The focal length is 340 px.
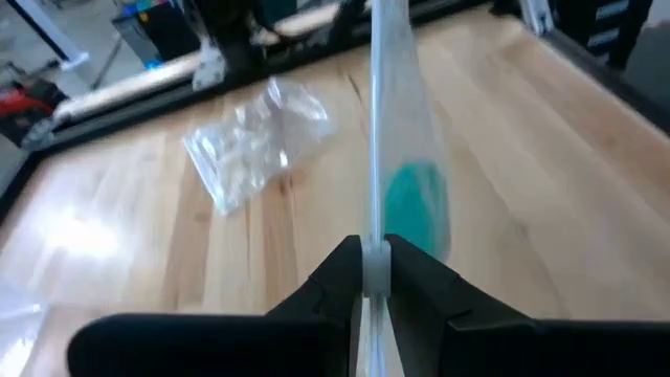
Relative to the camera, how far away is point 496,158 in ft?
0.995

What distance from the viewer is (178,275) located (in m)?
0.315

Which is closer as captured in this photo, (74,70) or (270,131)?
(270,131)

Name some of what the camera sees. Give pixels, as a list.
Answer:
- green roll [416, 204]
- clear bag [374, 236]

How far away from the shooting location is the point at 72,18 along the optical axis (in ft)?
13.533

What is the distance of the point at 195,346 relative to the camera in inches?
1.36

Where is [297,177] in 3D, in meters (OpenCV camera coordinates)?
(-0.041, -0.014, 0.356)

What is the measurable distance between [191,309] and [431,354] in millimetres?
276

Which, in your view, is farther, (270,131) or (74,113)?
(74,113)

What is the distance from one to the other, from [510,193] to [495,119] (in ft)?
0.298

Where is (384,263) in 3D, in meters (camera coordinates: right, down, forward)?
(0.013, 0.019, 0.091)

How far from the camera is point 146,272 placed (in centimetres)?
32.9

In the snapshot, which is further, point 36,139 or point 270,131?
point 36,139

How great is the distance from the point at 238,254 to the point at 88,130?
0.389m

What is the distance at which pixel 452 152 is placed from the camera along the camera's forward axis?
1.054 ft

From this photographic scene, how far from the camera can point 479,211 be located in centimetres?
27.6

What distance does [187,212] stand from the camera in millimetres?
367
